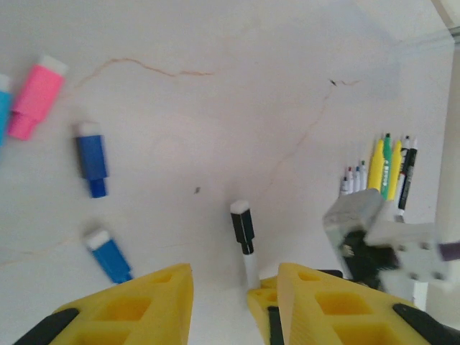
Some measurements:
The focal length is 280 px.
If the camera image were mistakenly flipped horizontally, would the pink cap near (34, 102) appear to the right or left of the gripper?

right

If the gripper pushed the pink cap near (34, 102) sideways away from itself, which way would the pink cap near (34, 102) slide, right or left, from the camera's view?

left

